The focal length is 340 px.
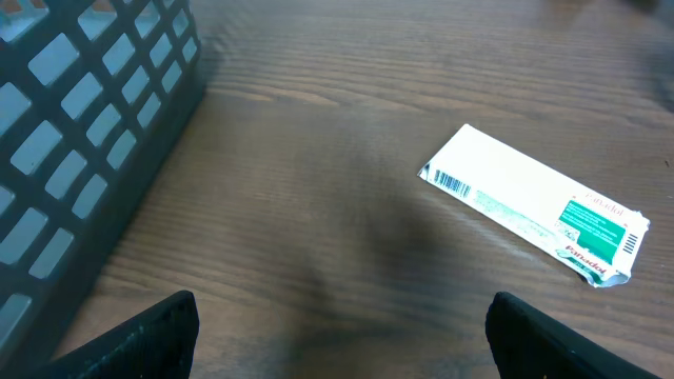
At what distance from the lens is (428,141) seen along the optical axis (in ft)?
0.892

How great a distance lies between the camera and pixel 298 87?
31.1 centimetres

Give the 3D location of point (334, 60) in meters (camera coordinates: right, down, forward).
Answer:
(-0.005, -0.126, 0.331)

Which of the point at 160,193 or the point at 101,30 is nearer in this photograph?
the point at 101,30

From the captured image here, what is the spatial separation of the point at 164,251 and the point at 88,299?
5.2cm

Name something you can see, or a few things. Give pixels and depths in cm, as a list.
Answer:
- green panel (594, 231): 20.2 cm

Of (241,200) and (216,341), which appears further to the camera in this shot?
(241,200)

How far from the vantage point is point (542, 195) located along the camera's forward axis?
0.706 feet

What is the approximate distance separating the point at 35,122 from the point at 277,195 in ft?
0.454

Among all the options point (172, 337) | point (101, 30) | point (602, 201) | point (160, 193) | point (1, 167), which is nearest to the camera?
point (172, 337)

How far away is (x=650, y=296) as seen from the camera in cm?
20.2

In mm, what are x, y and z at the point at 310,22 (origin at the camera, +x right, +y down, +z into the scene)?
(-32, -180, 366)

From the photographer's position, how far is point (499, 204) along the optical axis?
8.54 inches

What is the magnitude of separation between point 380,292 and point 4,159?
0.642 ft

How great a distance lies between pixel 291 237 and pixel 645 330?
215 millimetres

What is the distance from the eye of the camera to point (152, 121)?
0.782 feet

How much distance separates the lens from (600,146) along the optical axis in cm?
26.3

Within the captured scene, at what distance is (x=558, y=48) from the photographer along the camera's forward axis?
32.8 centimetres
